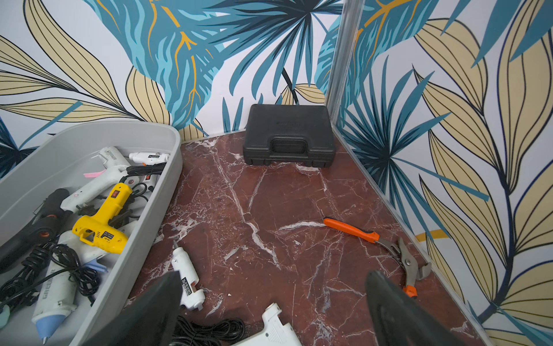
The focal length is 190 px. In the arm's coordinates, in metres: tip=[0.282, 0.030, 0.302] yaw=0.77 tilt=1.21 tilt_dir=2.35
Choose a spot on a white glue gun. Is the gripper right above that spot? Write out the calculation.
White glue gun: at (277, 334)
Spot straight below the gripper: (277, 336)
Gap right in the image ≈ 0.001 m
Gap up in the image ≈ 0.002 m
Image right, in the arm's axes = (cos(yaw), sin(yaw)) = (cos(0.77), sin(0.77)) = (0.718, 0.696)
Image up, in the arm's axes = (-sin(yaw), cos(yaw)) = (-0.696, 0.718)
Move = gap right × image right + gap up × image up = 0.001 × (0.718, 0.696) + 0.002 × (-0.696, 0.718) = (-0.001, 0.002) m
Target = tip + move = (0.282, 0.030) + (-0.001, 0.002) = (0.281, 0.032) m
Length of the move = √((-0.001)² + 0.002²) = 0.002 m
Lined up (within 0.02 m)? 0.002 < 0.02, so yes
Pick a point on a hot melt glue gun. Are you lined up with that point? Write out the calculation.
Hot melt glue gun: at (98, 234)
Spot straight below the gripper: (277, 336)
Gap right in the image ≈ -0.322 m
Gap up in the image ≈ 0.129 m
Image right, in the arm's axes = (cos(yaw), sin(yaw)) = (cos(0.77), sin(0.77)) = (0.718, 0.696)
Image up, in the arm's axes = (-sin(yaw), cos(yaw)) = (-0.696, 0.718)
Move = gap right × image right + gap up × image up = -0.322 × (0.718, 0.696) + 0.129 × (-0.696, 0.718) = (-0.321, -0.131) m
Target = tip + move = (0.282, 0.030) + (-0.321, -0.131) = (-0.039, -0.101) m
Length of the move = √((-0.321)² + (-0.131)²) = 0.347 m
Lined up (within 0.02 m)? 0.347 ≥ 0.02, so no
